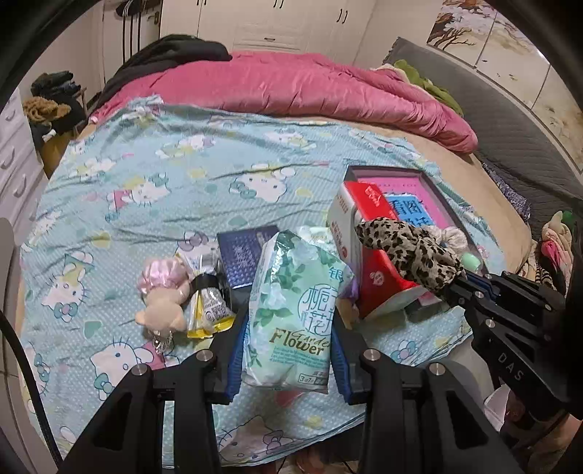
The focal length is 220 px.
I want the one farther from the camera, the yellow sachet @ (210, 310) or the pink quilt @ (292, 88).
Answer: The pink quilt.
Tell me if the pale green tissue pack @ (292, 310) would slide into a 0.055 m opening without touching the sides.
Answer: Yes.
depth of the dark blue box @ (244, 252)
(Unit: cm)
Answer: 23.0 cm.
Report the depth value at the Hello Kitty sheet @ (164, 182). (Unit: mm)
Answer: 322 mm.
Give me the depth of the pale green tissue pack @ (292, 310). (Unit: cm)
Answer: 9.9 cm.
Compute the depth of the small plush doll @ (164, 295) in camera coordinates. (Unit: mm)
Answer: 211 mm.
